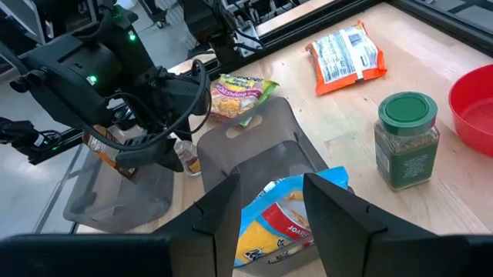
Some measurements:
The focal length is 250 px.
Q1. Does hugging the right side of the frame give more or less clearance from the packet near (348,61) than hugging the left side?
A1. less

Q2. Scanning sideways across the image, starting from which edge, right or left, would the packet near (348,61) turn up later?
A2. left

